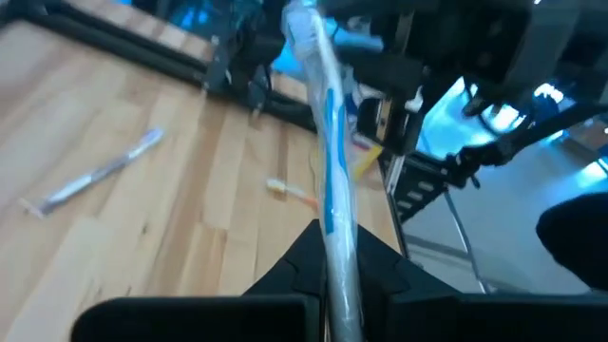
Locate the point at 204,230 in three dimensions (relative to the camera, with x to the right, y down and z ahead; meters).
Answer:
(-0.137, 0.077, 0.416)

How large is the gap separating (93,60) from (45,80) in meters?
0.094

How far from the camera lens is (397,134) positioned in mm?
237

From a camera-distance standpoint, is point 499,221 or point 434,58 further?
point 499,221

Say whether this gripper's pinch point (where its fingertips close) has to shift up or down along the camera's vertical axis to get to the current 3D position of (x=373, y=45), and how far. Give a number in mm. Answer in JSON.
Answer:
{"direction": "up", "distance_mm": 106}

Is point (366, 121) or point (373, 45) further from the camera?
point (366, 121)

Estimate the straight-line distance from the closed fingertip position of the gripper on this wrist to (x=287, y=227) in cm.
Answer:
38.2

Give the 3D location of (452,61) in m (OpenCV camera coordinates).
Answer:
(0.100, -0.077, 0.208)

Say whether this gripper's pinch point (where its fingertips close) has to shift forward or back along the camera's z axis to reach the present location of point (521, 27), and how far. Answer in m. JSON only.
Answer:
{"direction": "forward", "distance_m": 0.058}

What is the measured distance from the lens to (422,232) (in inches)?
82.65

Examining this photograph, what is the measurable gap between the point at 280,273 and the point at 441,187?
830 mm

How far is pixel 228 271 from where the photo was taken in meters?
0.394

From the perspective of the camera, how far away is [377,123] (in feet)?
0.818

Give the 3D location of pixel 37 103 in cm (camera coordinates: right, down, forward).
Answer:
(-37.2, -9.8, 42.2)

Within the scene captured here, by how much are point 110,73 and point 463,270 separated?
7.271 ft

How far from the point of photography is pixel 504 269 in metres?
2.266

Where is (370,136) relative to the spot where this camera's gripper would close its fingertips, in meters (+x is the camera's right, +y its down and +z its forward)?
(0.045, -0.051, 0.149)

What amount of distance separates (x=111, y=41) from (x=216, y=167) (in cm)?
31.6

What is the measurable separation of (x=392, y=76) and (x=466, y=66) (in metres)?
0.051

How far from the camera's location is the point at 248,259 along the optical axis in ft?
1.371

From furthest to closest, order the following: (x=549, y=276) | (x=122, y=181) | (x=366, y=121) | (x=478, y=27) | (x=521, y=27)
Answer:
1. (x=549, y=276)
2. (x=122, y=181)
3. (x=366, y=121)
4. (x=478, y=27)
5. (x=521, y=27)

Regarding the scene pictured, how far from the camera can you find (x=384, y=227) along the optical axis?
590mm

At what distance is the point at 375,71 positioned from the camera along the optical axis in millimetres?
198

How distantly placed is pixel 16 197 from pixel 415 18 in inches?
17.11

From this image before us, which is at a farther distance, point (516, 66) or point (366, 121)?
point (366, 121)

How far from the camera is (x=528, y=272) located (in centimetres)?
238.0

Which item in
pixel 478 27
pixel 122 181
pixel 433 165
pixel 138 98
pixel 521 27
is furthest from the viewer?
pixel 433 165
